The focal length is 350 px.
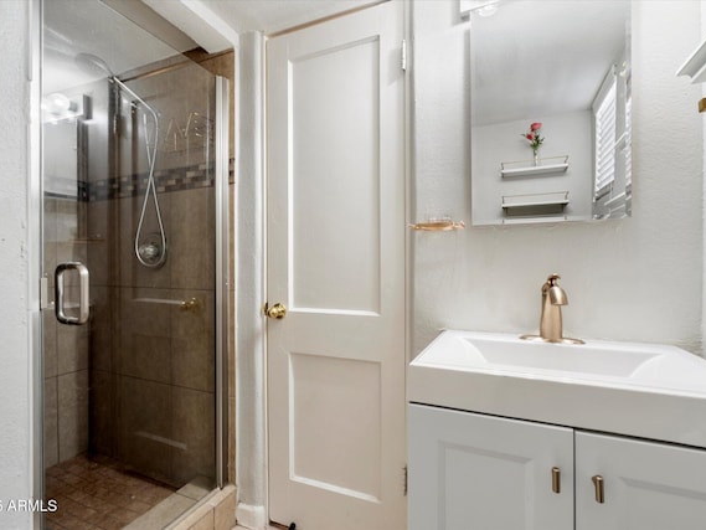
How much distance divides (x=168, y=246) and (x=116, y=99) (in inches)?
20.6

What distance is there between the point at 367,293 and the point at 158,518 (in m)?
1.09

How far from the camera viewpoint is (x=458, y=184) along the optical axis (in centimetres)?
117

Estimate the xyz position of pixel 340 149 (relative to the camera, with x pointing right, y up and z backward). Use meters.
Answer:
(-0.05, 0.45, -1.37)

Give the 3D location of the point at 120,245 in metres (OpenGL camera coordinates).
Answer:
(-0.79, 0.07, -1.22)

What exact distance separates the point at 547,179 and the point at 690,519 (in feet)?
2.76

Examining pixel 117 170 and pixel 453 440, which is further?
pixel 117 170

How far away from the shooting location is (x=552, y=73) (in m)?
1.05

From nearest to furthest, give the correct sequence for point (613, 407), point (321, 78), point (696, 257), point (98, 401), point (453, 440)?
1. point (613, 407)
2. point (453, 440)
3. point (696, 257)
4. point (98, 401)
5. point (321, 78)

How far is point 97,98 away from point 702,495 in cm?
178

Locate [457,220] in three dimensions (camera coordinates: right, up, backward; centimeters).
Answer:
(35, 15, -116)

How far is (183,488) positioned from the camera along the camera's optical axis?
1387mm

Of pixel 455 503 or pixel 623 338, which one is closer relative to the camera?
pixel 455 503

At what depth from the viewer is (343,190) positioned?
1368mm

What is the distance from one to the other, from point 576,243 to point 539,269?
0.13m

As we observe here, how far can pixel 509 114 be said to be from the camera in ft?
3.57

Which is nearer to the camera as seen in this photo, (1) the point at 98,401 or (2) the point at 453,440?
(2) the point at 453,440

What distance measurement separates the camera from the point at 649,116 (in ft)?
3.10

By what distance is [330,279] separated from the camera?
4.58 ft

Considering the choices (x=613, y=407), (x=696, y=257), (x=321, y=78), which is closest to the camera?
(x=613, y=407)

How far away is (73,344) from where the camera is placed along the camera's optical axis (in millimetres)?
1055

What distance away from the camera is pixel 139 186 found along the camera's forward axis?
130cm

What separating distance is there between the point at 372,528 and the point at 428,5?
188 centimetres
